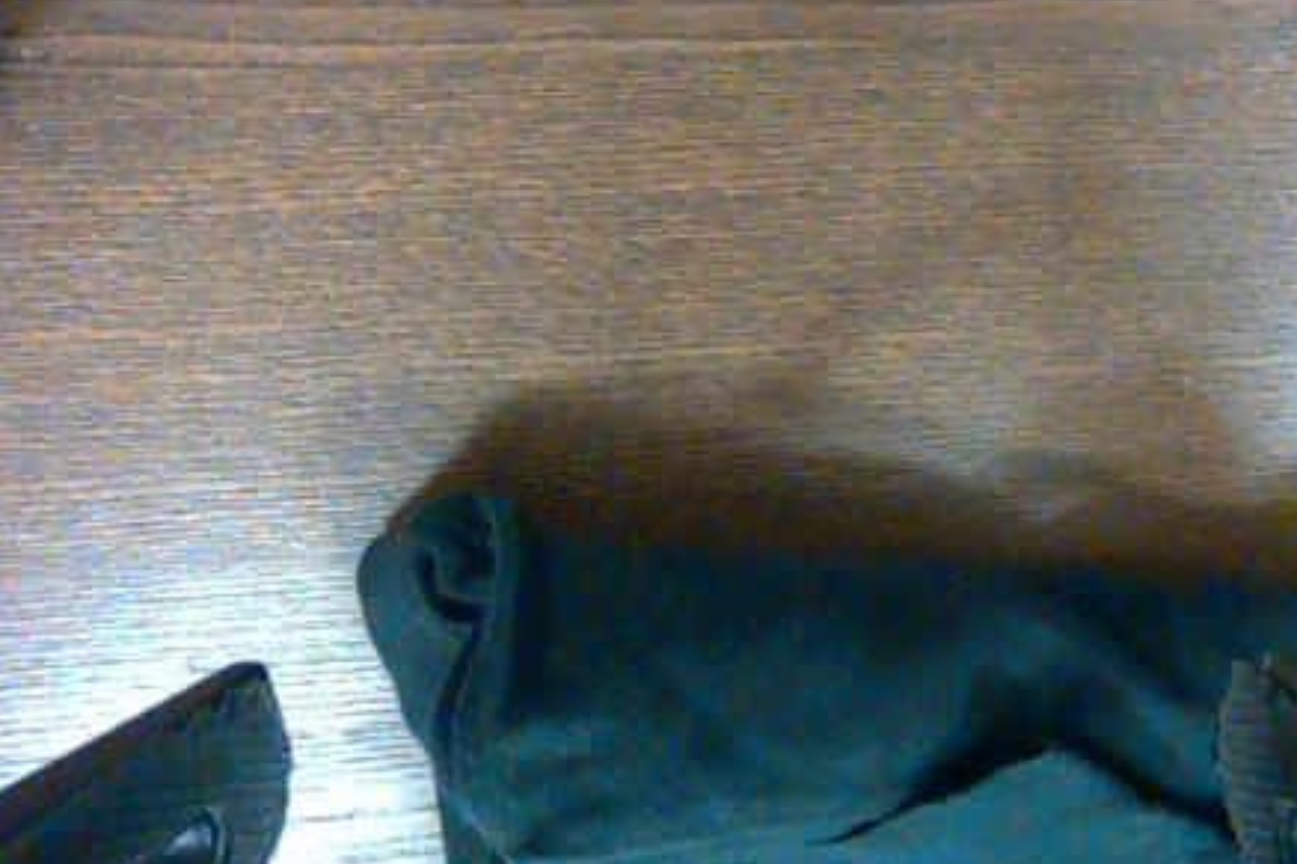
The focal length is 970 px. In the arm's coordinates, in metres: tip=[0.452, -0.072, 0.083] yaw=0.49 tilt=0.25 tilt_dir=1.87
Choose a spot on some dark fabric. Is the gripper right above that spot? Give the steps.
Dark fabric: pixel (728, 725)
Going straight down, the gripper lands at: (733, 452)
Gap right in the image ≈ -0.001 m
Gap up in the image ≈ -0.046 m
Image right, in the arm's axes = (cos(yaw), sin(yaw)) = (cos(0.49), sin(0.49)) = (0.882, 0.471)
Image up, in the arm's axes = (-sin(yaw), cos(yaw)) = (-0.471, 0.882)
Move = gap right × image right + gap up × image up = -0.001 × (0.882, 0.471) + (-0.046) × (-0.471, 0.882) = (0.021, -0.041) m
Goal = tip + move = (0.452, -0.072) + (0.021, -0.041) = (0.473, -0.113) m
Length of the move = √(0.021² + (-0.041)²) = 0.046 m
Lined up (within 0.02 m)? 0.046 ≥ 0.02, so no
